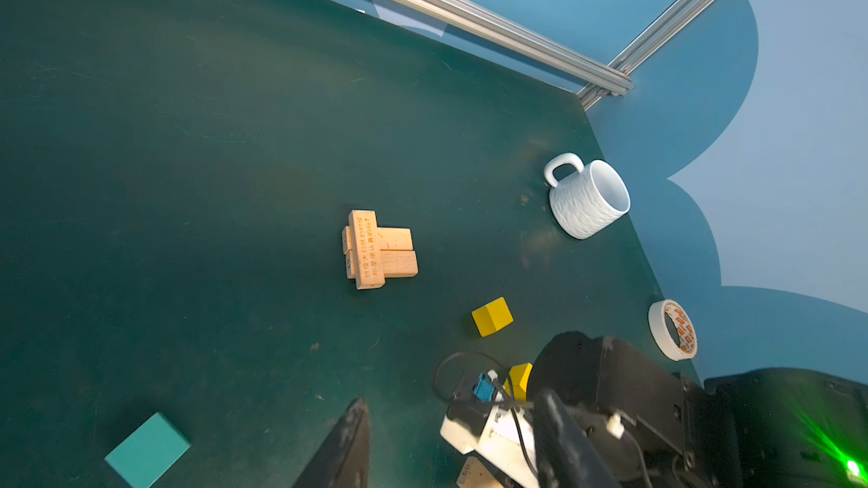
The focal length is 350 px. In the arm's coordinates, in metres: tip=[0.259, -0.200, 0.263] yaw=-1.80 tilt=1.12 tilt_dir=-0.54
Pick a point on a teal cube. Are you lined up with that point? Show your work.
Teal cube: at (148, 447)
Where the gripper would land, going straight down: (278, 437)
Error right in the picture: about -0.079 m
Error up in the picture: about -0.006 m
Picture right, in the arm's axes = (cos(yaw), sin(yaw)) = (cos(-1.80), sin(-1.80)) = (-0.227, -0.974)
Picture up, in the arm's axes = (-sin(yaw), cos(yaw)) = (0.974, -0.227)
Move = error right * picture right + error up * picture up = -0.079 * (-0.227, -0.974) + (-0.006) * (0.974, -0.227) = (0.012, 0.078) m
Goal = tip + move = (0.259, -0.200) + (0.012, 0.078) = (0.271, -0.122) m
Length of the move = sqrt(0.012^2 + 0.078^2) = 0.079 m
Lined up (within 0.02 m)? 0.079 >= 0.02, so no
